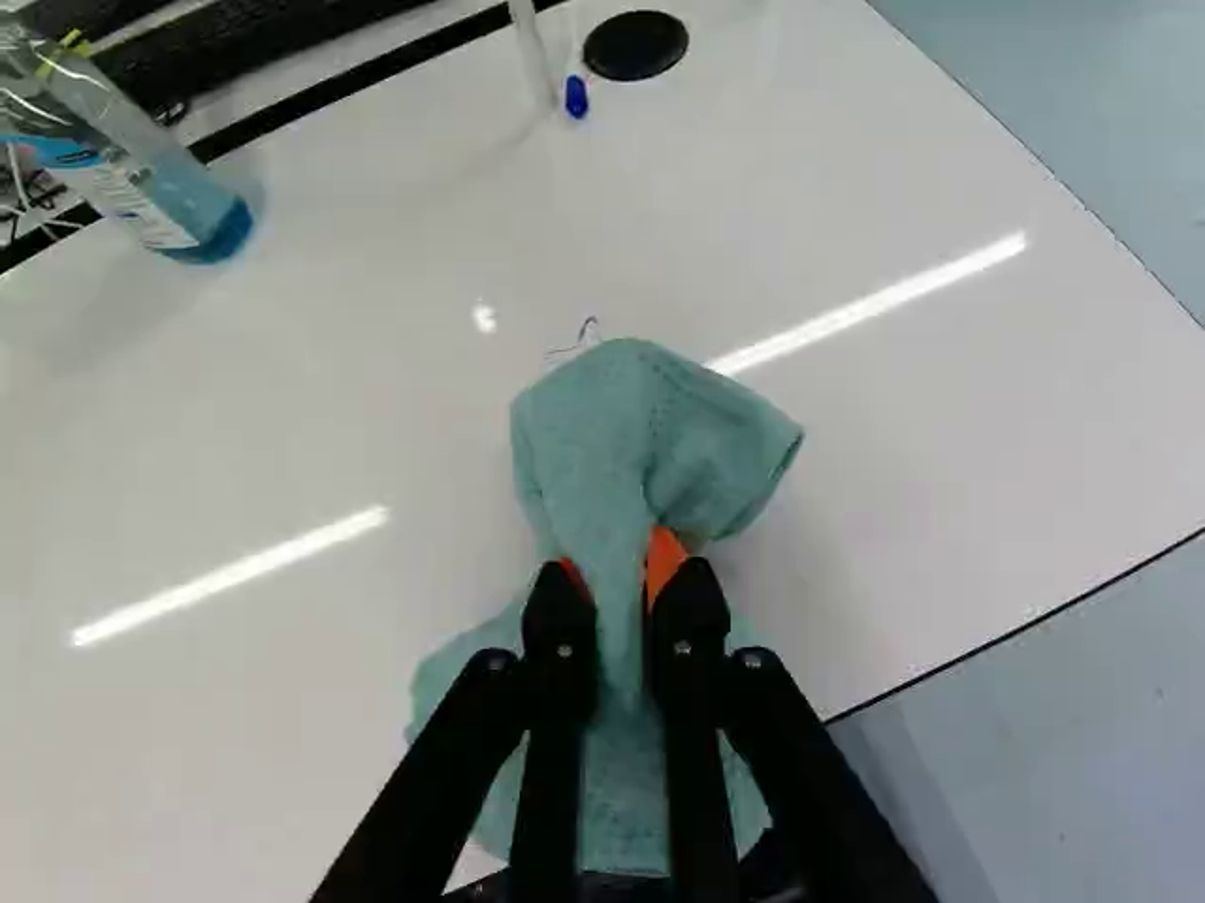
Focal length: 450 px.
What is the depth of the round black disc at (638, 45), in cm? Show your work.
Actual size ~ 8.7 cm
Opposite edges: (584, 45), (686, 45)
Size in pixels = 686 - 584 = 102 px
Distance = focal length * actual size / size in pixels = 450 * 8.7 / 102 = 38.4 cm
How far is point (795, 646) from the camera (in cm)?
23.0
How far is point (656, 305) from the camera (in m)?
0.30
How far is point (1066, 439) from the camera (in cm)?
24.4
